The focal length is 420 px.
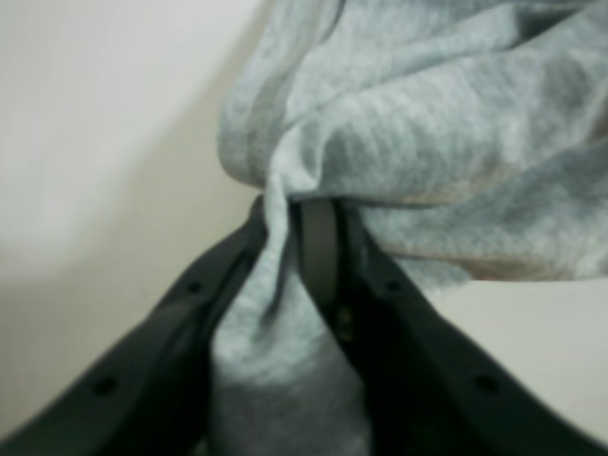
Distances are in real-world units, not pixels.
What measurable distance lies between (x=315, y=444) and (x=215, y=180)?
0.164m

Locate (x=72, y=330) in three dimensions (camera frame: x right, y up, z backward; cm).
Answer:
(-14.3, -6.3, -25.4)

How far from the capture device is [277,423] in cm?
7.3

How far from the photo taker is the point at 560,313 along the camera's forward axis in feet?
0.547

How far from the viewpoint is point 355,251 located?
9.9 centimetres

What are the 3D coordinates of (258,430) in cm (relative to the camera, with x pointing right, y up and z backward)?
(-0.8, -3.6, -7.3)

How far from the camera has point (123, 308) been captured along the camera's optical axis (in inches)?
9.60

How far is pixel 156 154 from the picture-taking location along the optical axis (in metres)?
0.227

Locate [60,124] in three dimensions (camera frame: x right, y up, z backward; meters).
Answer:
(-0.142, 0.060, -0.246)

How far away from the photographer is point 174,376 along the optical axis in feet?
0.225

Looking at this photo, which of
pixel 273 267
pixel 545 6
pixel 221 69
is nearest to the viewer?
pixel 273 267

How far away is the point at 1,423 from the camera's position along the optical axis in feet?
0.889

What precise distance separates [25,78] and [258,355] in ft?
0.853

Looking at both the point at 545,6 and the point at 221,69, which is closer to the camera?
the point at 545,6

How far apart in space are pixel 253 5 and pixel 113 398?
0.192 meters

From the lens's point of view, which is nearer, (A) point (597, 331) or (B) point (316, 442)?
(B) point (316, 442)

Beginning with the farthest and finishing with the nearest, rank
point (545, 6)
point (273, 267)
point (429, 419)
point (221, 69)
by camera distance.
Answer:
point (221, 69) > point (545, 6) > point (273, 267) > point (429, 419)

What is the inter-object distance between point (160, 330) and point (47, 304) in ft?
0.750

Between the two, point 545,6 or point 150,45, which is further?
point 150,45

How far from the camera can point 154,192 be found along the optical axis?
23.0cm

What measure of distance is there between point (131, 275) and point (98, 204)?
45 millimetres

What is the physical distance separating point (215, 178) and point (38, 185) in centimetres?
12.0

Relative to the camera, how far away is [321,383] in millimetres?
78
